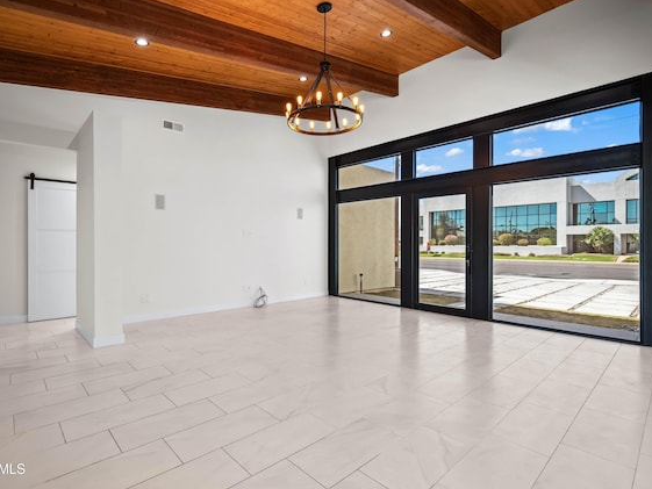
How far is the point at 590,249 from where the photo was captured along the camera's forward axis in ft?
17.3

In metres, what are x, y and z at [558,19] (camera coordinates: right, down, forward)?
(3.09, -3.00, 5.16)

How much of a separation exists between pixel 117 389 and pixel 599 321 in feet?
20.4

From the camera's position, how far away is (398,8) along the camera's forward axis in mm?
4613

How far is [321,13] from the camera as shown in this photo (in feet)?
15.6

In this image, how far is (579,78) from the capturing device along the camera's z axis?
16.4 feet

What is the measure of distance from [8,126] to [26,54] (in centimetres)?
100

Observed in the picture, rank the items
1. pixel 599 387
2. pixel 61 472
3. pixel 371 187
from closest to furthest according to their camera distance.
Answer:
pixel 61 472 → pixel 599 387 → pixel 371 187

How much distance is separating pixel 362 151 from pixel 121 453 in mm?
6913

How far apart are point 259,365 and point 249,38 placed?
4201 mm

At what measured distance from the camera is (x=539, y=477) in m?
2.11

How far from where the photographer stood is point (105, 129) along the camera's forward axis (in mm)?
4602

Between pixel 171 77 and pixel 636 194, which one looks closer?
pixel 636 194

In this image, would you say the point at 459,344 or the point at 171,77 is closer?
the point at 459,344

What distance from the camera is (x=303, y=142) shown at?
330 inches

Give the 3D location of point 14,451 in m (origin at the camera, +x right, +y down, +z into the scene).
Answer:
(-1.94, 1.29, 2.32)

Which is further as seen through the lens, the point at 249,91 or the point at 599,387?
the point at 249,91

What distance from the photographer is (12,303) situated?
588 centimetres

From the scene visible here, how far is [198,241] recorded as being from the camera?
6.73m

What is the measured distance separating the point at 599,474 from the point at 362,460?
130 cm

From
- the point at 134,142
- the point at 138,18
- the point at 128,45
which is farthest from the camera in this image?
the point at 134,142

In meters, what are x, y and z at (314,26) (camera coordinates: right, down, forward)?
(-0.16, -2.91, 5.07)

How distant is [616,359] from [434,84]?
4.79 meters
